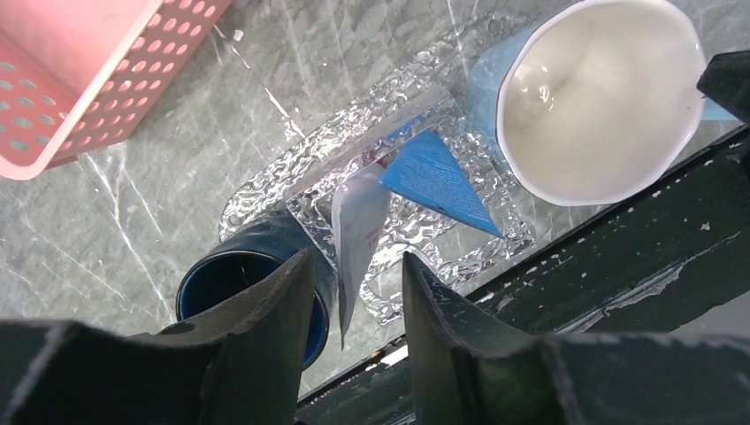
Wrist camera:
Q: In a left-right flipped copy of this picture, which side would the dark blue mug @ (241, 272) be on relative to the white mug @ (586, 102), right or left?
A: right
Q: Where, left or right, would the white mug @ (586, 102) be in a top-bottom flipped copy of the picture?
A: right
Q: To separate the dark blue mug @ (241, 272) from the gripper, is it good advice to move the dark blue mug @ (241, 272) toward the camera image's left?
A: yes
